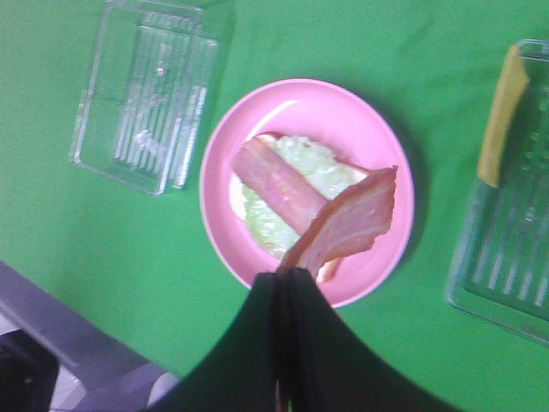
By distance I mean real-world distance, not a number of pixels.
Q: Calculate the distance from the spot at pixel 104,287 to the spot at pixel 212,308. Tell me briefly.
A: About 161 mm apart.
Q: Check whether the distance from the camera to the spot at pixel 110,58 is below 200 mm. Write 1 for yes and 0 for no.
A: 0
Q: Can you tell how far the spot at pixel 81,386 is from the camera? Tell me briefly.
A: I'd estimate 998 mm.
Q: Distance of the spot at pixel 75,88 from the lens? Tell me briefly.
A: That's 556 mm.
